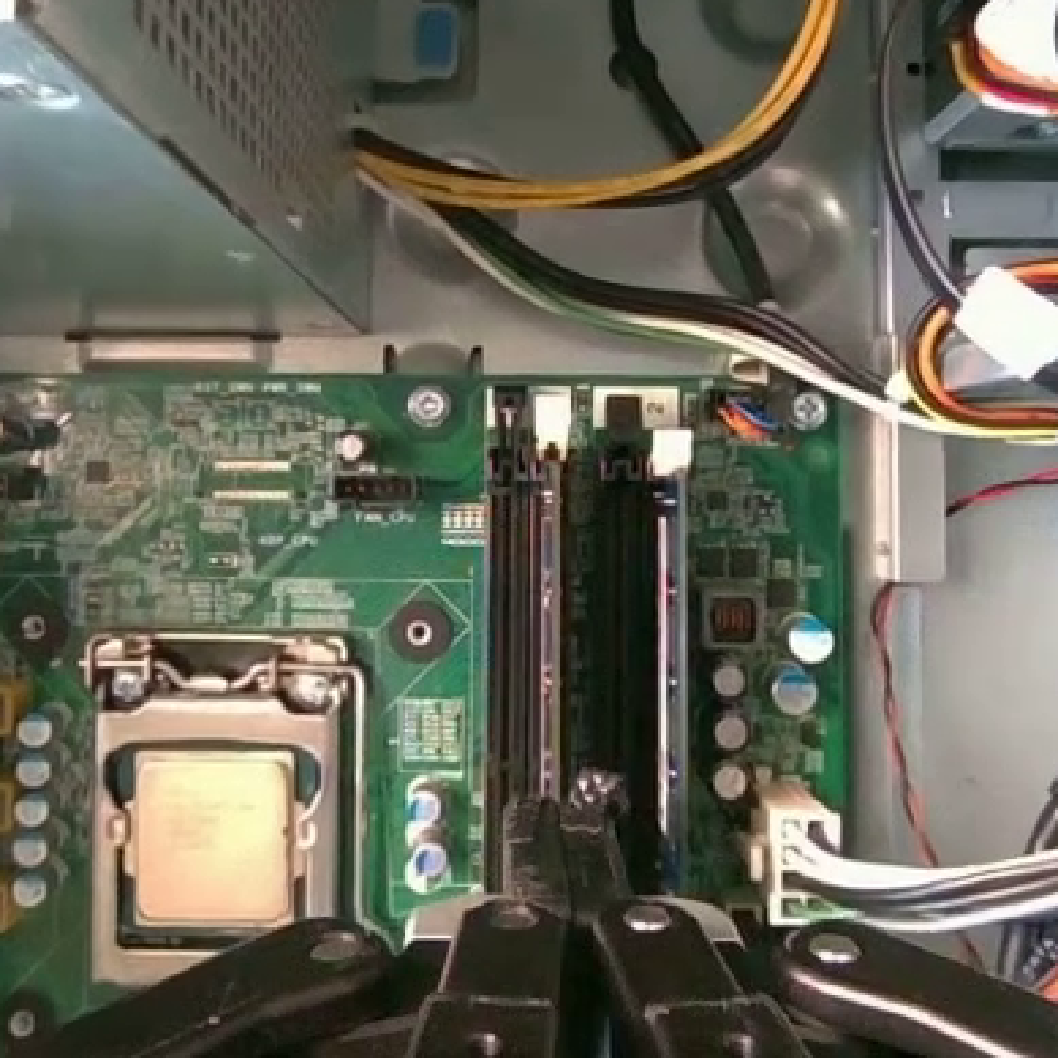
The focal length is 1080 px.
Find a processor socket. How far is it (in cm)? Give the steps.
Position in the image: (210, 830)
Opposite edges: (94, 811), (353, 804)
Size in the image = √((353 − 94)² + (811 − 804)²) = 259 px
Real size ≈ 4.8 cm
Distance = focal length × real size / size in the image = 1080 × 4.8 / 259 = 20.0 cm
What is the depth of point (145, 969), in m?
0.20
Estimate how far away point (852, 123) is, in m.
0.22
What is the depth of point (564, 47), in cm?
22.2
